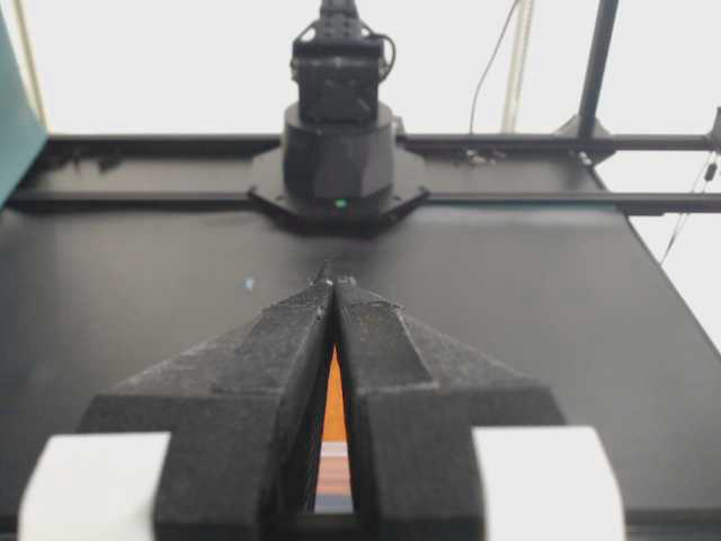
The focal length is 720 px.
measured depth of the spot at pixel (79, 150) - 82.7 cm.
